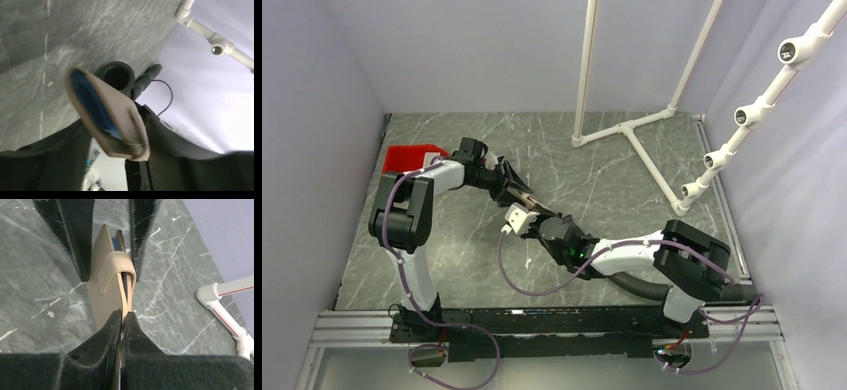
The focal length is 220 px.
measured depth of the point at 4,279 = 8.7 inches
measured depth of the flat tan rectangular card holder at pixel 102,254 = 7.5 inches
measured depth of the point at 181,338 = 15.4 inches
